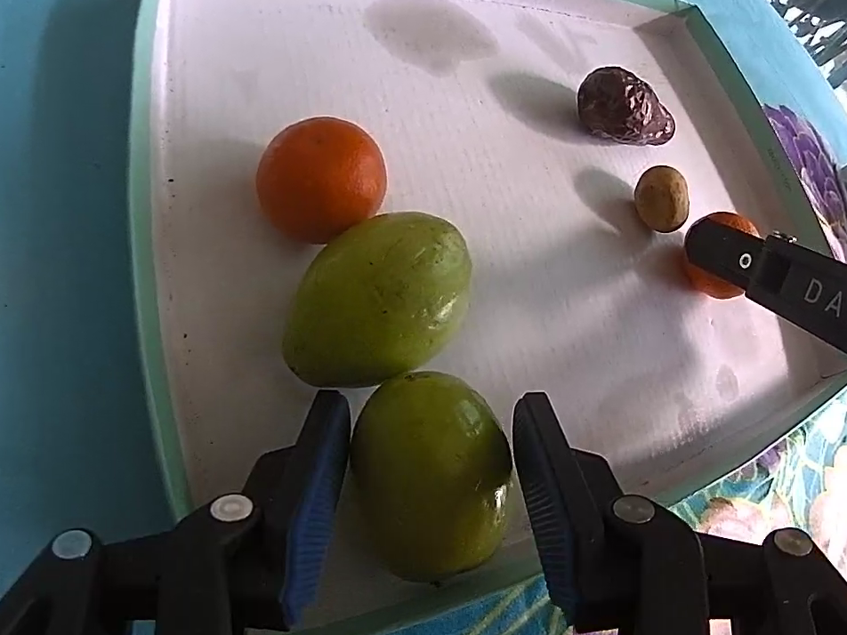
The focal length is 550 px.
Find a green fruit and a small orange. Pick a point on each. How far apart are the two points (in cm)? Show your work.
Green fruit: pixel (383, 292), depth ≈ 12.4 cm
Small orange: pixel (319, 179), depth ≈ 13.9 cm
Difference in the image plane ≈ 3.4 cm
Depth difference = 13.9 − 12.4 = 1.5 cm
Straight-line distance = √(difference in the image plane² + depth difference²) = √(3.4² + 1.5²) = 3.7 cm
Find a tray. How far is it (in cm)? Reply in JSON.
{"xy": [458, 51], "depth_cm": 22.2}
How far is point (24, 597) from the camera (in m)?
0.049
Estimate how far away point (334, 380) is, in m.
0.127
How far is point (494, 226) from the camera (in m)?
0.189
